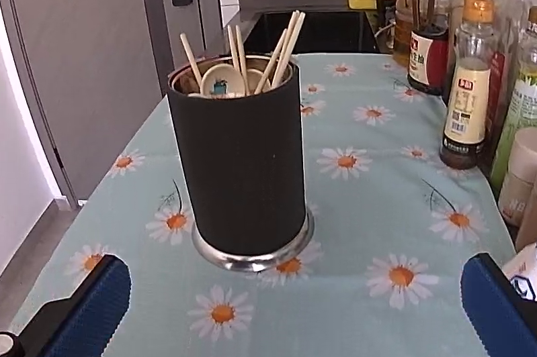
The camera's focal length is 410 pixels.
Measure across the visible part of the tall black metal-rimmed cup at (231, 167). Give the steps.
Actual span ≈ 9.9 cm
Edges: (184, 172), (302, 161)
Apparent span = √((302 - 184)² + (172 - 161)²) = 119 px
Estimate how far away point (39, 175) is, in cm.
167.7
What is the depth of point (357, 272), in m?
0.348
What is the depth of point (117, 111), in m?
1.529
